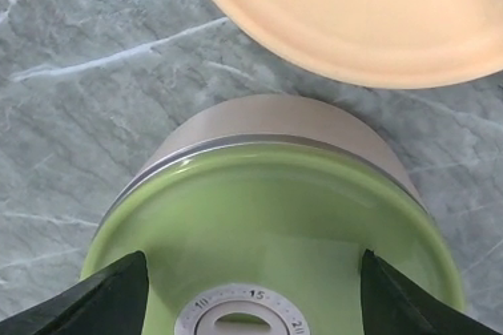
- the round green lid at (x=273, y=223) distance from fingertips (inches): 0.6
